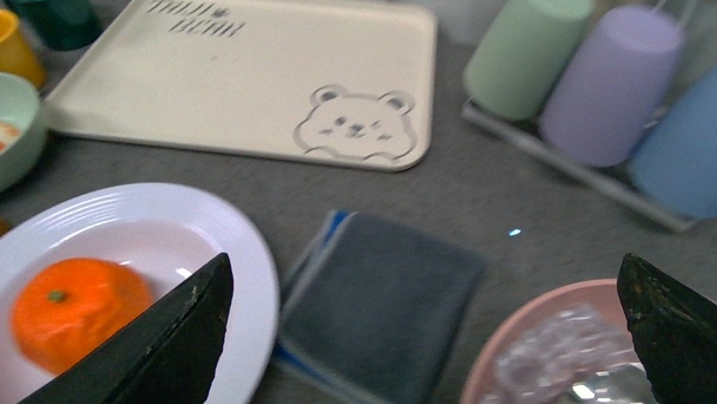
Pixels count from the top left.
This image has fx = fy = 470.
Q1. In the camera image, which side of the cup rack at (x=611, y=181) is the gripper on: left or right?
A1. Left.

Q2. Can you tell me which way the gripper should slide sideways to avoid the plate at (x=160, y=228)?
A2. Right.

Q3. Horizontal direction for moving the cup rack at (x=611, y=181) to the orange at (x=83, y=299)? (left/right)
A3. Left.

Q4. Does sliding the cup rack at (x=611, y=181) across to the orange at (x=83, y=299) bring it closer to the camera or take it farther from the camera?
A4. Closer.

